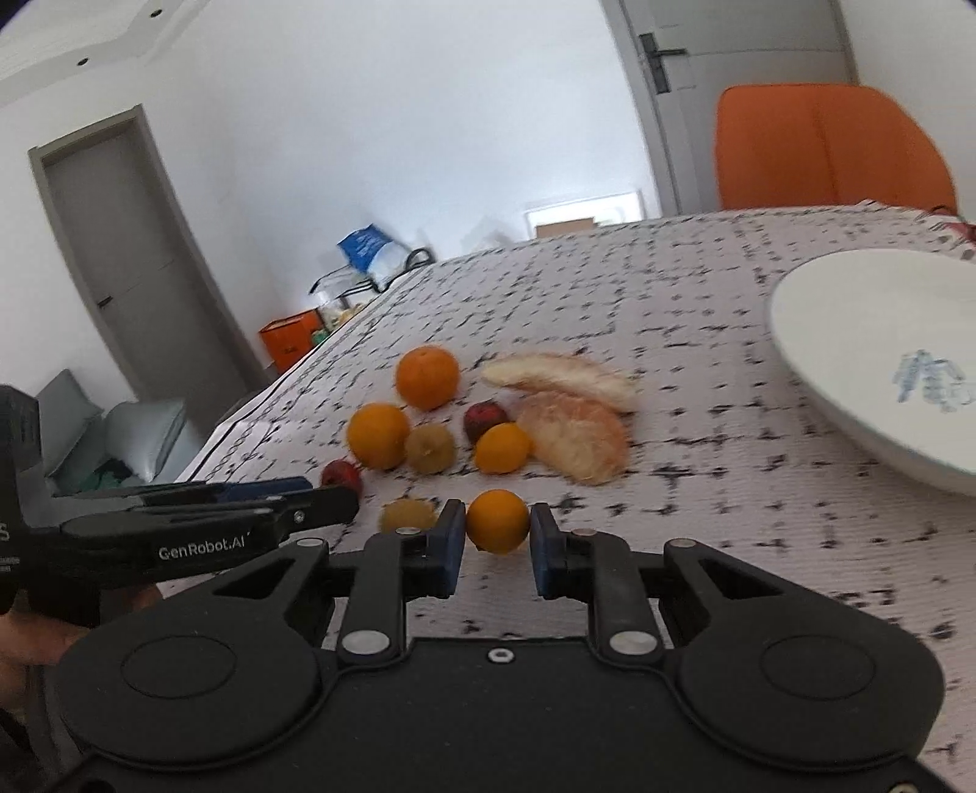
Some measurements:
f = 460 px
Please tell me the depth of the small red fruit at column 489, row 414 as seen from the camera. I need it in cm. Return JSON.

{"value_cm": 23.5}

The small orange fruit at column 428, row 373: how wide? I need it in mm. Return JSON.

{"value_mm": 41}

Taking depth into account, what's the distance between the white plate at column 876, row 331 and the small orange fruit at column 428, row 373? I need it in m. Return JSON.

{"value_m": 0.273}

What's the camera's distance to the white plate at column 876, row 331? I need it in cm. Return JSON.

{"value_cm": 19.2}

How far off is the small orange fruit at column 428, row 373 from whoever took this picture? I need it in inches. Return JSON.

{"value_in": 10.9}

